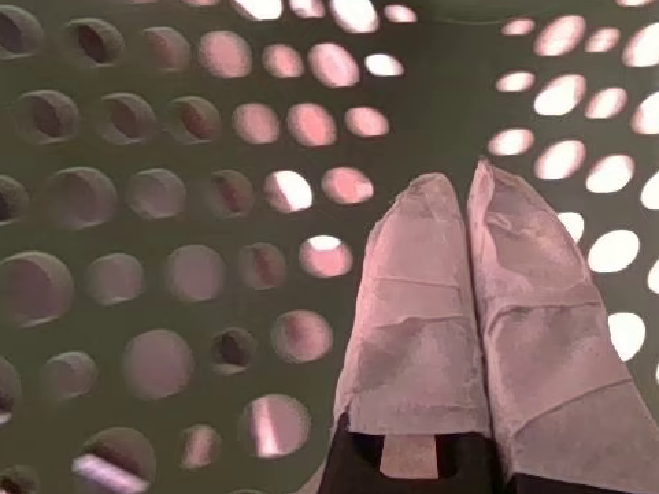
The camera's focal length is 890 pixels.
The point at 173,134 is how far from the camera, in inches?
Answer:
10.6 inches.
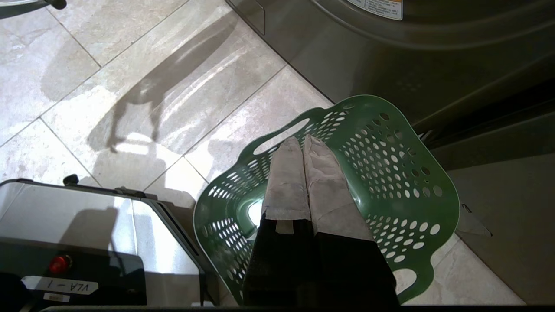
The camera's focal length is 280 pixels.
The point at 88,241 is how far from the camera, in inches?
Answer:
18.1 inches.
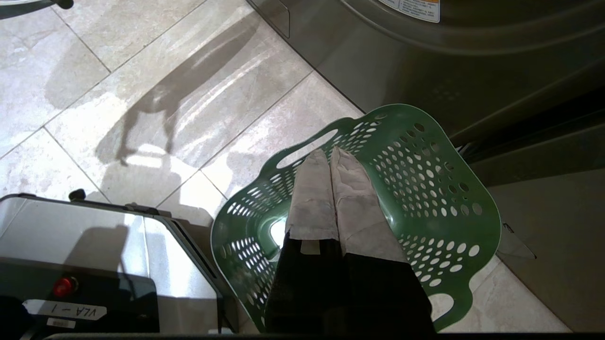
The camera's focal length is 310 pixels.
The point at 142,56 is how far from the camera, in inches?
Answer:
30.5 inches.
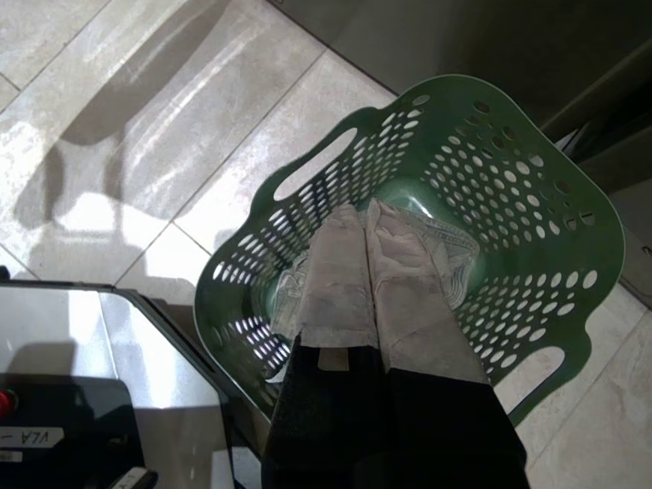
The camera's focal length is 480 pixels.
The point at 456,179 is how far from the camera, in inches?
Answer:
22.8 inches.
